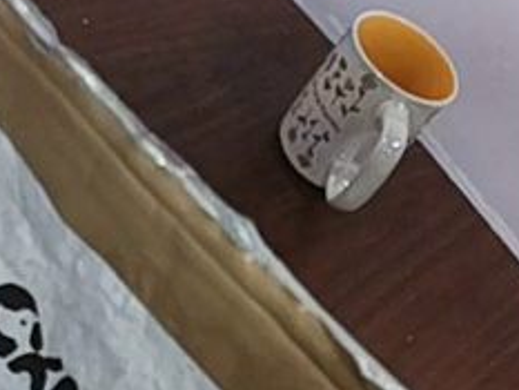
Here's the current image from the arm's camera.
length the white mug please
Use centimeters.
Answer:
14.0 cm.
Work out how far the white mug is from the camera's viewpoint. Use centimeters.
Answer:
50.4 cm.
